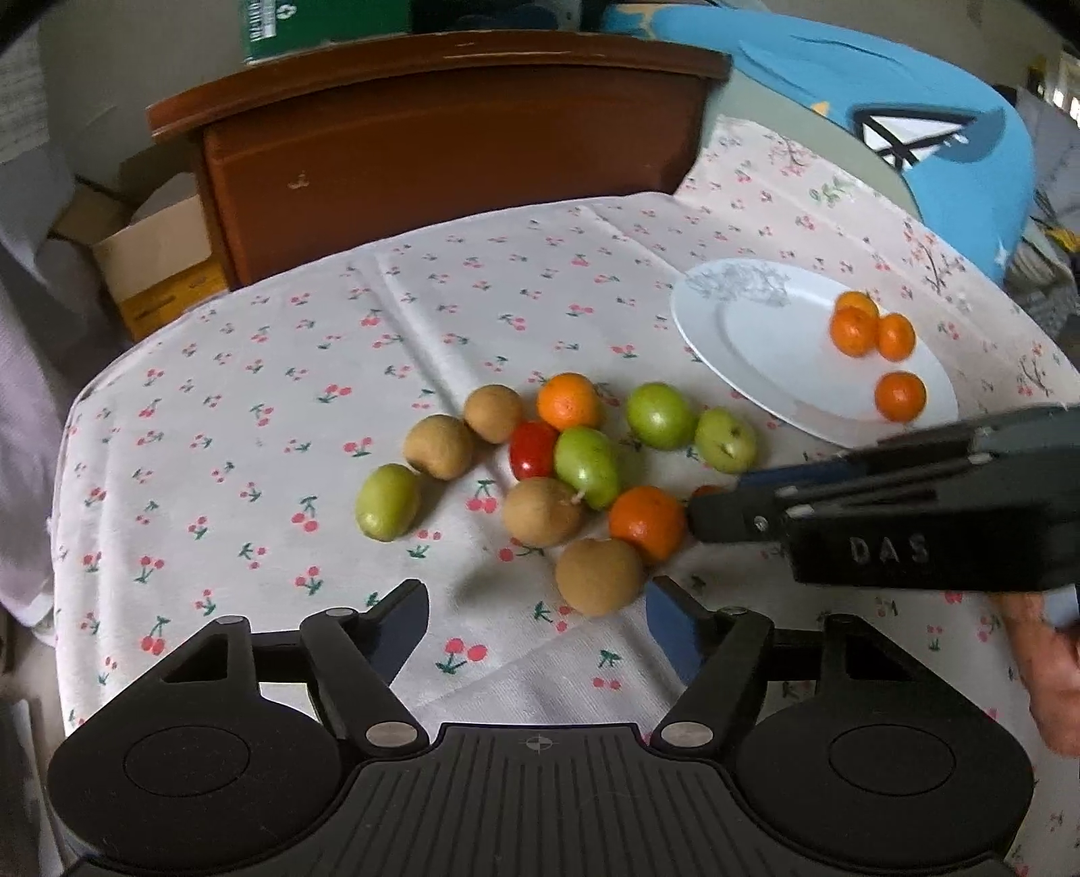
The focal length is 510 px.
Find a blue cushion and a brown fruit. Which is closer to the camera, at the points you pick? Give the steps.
Blue cushion: at (898, 129), depth ≈ 25.1 cm
Brown fruit: at (598, 575), depth ≈ 16.5 cm
Depths: 16.5 < 25.1
Closer to the camera: brown fruit
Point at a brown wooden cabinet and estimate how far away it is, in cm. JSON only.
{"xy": [446, 149], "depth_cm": 33.5}
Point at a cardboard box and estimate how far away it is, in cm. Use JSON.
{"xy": [152, 257], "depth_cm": 35.2}
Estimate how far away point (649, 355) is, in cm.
28.1
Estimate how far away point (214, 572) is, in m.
0.18
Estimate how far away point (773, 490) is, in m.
0.15
